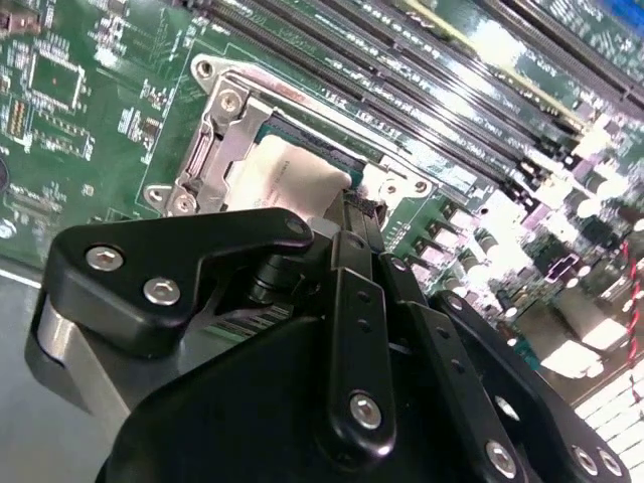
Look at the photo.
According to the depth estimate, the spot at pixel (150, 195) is 16.5 cm from the camera.
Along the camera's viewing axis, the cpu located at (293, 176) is 15.4 cm out.
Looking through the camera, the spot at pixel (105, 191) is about 16.3 cm away.
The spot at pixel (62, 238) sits 7.2 cm from the camera.
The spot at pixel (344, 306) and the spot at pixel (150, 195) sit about 11.3 cm from each other.
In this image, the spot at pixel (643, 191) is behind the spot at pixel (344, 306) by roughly 8.2 cm.
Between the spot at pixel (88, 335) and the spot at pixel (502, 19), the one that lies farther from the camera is the spot at pixel (502, 19).
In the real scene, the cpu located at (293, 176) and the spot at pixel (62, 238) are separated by 9.3 cm, point to point.
